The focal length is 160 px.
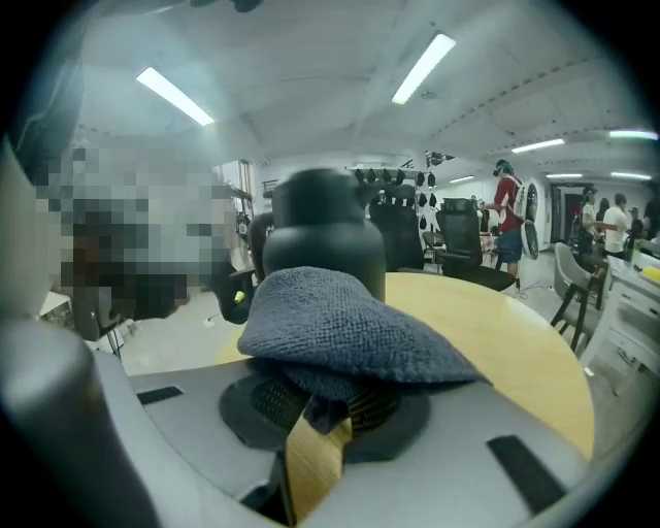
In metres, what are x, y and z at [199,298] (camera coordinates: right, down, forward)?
(-2.332, 0.556, 2.287)

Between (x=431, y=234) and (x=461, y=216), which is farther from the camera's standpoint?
(x=431, y=234)

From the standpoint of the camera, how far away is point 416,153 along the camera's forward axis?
2984mm

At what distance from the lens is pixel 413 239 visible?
1122 millimetres

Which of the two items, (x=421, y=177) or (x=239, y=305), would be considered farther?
(x=421, y=177)

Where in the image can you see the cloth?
(344, 330)

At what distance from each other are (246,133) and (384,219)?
3003mm

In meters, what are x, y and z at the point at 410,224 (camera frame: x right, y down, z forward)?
(0.642, -0.343, 1.135)

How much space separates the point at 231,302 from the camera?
105.4cm

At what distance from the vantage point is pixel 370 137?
2858mm

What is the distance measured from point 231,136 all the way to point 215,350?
340.1cm

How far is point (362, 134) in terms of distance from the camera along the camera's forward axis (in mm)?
2819

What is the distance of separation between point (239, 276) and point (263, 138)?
3.39 meters

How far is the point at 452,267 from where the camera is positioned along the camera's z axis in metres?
1.14

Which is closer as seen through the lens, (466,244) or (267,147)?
(466,244)

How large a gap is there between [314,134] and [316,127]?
269mm

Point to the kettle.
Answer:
(321, 241)

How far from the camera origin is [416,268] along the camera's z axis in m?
1.10

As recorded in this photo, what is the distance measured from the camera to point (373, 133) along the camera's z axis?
110.65 inches
